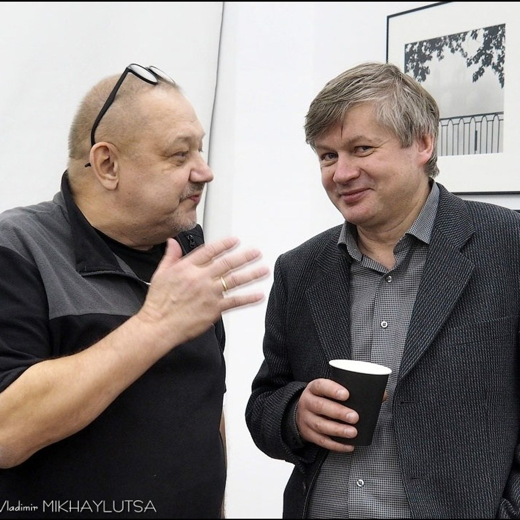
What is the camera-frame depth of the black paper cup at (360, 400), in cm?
135.4
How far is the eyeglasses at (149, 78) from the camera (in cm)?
146.8
